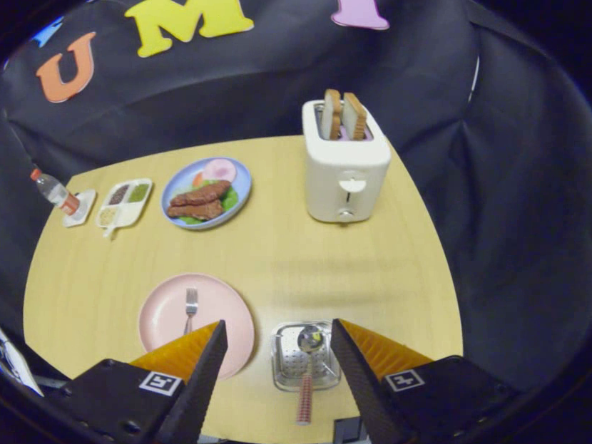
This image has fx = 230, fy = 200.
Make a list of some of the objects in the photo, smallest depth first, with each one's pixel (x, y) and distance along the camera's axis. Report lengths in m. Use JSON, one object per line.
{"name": "clear square dish", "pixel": [289, 362], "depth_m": 0.272}
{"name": "white toaster", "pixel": [344, 177], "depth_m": 0.302}
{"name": "bread slice", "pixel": [354, 117], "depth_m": 0.312}
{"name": "bread slice", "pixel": [331, 122], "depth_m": 0.319}
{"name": "pink plate", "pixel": [162, 317], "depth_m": 0.322}
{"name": "metal fork", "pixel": [191, 301], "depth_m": 0.339}
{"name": "brown grilled meat", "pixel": [209, 211], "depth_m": 0.410}
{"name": "brown grilled meat", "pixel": [205, 194], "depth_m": 0.429}
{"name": "blue plate", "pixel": [180, 182], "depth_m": 0.486}

